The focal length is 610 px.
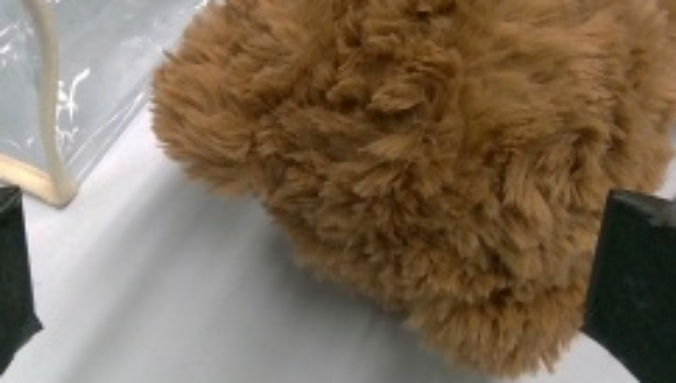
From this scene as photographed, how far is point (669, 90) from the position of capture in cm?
16.4

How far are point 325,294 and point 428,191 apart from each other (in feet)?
0.322

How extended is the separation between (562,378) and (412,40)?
0.138m

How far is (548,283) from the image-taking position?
0.165m

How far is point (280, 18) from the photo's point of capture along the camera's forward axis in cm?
15.7

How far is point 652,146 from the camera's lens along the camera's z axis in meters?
0.163

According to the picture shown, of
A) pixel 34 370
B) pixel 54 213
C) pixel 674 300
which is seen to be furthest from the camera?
pixel 54 213

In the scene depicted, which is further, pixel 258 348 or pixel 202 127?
pixel 258 348

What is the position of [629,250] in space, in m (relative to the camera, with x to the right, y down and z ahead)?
(0.039, 0.008, 0.088)

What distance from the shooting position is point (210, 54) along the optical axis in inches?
6.69

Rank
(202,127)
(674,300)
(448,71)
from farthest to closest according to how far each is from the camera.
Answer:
(202,127) → (448,71) → (674,300)

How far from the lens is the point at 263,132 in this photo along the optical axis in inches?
6.23

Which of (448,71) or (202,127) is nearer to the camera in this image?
(448,71)

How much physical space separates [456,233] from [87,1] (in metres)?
0.270

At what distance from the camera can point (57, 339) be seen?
0.212m

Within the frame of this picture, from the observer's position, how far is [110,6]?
0.323 m

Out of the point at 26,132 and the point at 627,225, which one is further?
the point at 26,132

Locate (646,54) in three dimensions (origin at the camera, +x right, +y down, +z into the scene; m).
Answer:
(0.075, -0.034, 0.158)

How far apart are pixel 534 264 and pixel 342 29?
0.243ft

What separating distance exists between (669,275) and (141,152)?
0.225 m

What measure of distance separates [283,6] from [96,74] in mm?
171

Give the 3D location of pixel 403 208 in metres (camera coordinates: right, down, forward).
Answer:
(0.015, 0.004, 0.149)

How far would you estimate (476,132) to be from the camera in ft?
0.458
